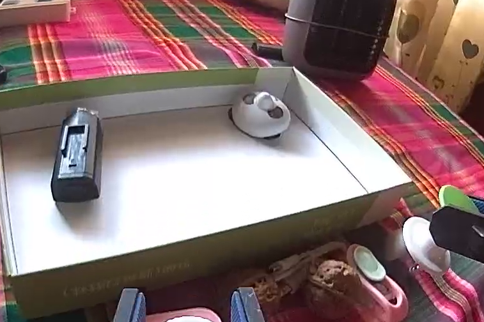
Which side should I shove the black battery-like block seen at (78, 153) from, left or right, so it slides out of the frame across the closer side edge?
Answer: Right
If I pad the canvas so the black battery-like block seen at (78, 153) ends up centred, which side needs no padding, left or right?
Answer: Right
